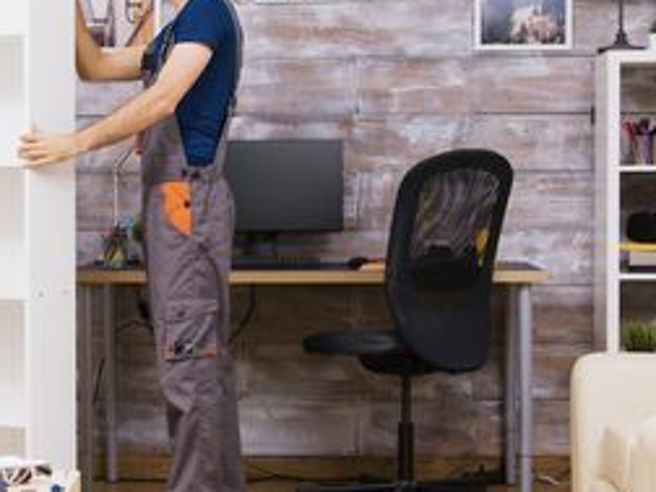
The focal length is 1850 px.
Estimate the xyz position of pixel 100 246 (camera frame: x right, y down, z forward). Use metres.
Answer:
(-0.81, 0.00, 6.55)

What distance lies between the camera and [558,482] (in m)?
6.40

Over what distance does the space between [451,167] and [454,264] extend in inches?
11.5

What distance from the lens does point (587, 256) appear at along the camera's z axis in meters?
6.52

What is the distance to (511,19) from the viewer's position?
647 cm

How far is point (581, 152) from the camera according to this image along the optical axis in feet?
21.3

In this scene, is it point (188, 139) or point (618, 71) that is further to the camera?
point (618, 71)

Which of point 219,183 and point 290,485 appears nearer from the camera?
point 219,183

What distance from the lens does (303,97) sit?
6488 millimetres

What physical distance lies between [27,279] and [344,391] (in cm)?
198

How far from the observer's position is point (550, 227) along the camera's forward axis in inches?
256

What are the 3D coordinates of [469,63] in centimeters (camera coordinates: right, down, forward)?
(49, -63, 649)

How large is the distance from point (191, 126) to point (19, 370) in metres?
0.88

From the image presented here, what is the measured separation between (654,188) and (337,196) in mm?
1109

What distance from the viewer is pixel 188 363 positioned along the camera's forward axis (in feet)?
16.3

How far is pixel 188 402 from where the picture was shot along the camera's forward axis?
16.3 feet

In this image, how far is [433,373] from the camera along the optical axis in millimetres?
6020

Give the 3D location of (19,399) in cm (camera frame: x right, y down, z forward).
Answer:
(-87, 44, 521)

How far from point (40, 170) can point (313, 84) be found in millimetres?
1786

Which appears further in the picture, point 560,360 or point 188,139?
point 560,360

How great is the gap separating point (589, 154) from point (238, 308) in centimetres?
133
